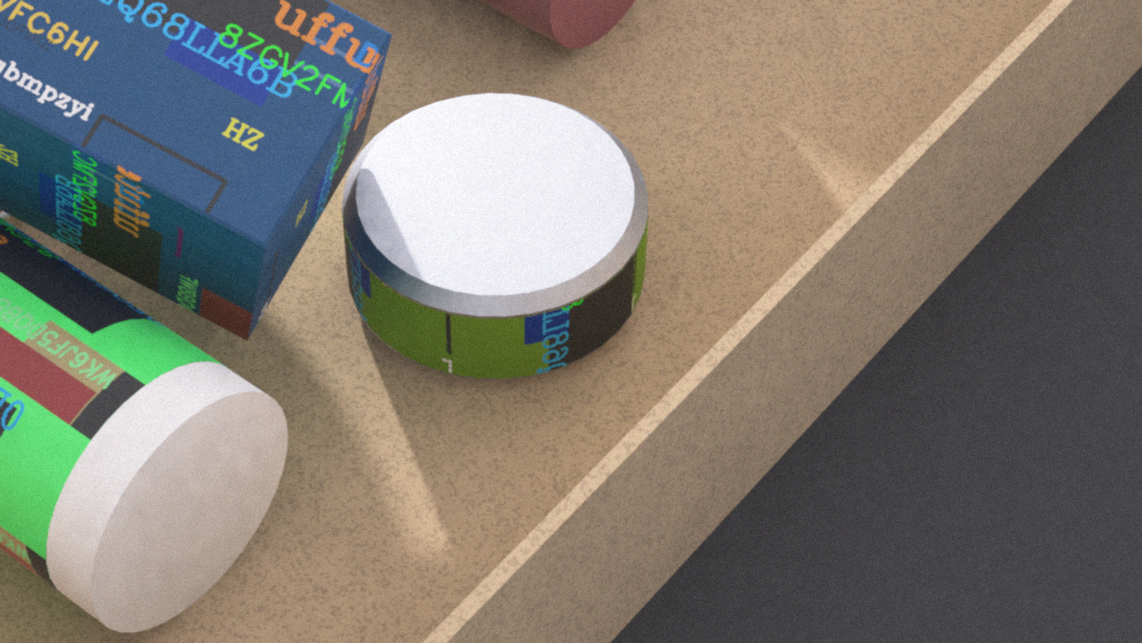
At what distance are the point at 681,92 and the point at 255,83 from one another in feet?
0.60

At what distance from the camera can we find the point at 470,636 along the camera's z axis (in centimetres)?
53.1

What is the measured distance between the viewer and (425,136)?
675mm

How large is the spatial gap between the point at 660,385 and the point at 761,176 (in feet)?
0.28

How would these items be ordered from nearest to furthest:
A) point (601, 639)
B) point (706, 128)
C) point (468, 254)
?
point (601, 639) < point (468, 254) < point (706, 128)

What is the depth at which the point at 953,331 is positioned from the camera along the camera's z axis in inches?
26.81

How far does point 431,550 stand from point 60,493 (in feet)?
0.34

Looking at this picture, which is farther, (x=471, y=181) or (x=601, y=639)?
(x=471, y=181)

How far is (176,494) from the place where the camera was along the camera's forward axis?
1.897ft

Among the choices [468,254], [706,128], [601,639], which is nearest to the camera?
[601,639]

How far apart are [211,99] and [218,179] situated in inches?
0.84

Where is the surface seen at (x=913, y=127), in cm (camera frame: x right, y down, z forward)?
(10.4, -5.9, 73.0)

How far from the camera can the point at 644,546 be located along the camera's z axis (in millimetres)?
596

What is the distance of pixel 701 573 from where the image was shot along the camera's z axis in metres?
0.62

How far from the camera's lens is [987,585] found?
2.049 feet

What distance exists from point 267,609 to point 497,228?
0.399 feet

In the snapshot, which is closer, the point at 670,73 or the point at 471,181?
the point at 471,181

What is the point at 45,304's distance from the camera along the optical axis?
58.8 centimetres

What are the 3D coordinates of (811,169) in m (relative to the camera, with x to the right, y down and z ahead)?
(0.072, -0.046, 0.718)

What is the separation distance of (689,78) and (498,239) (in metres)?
0.12

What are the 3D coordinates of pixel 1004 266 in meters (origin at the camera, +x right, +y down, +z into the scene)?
(0.126, -0.016, 0.698)

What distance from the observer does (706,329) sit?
2.218 ft
